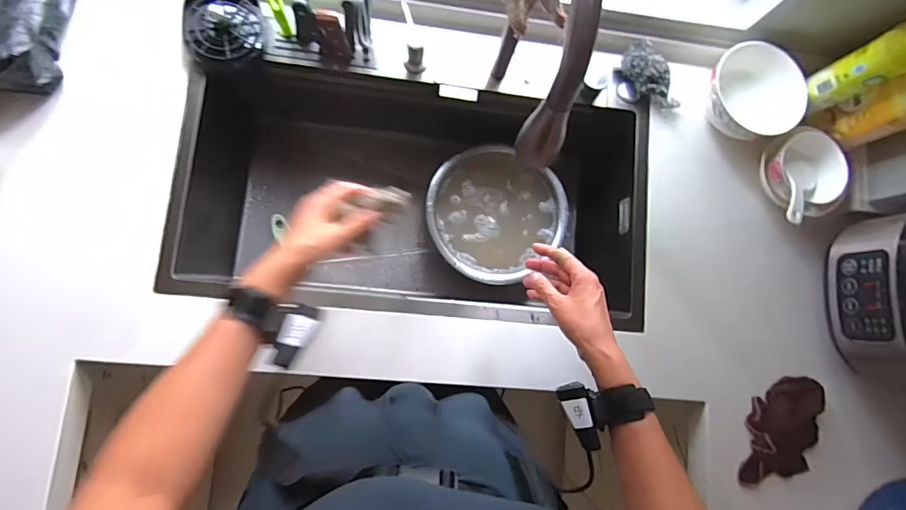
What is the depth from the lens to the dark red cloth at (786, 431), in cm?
72.4
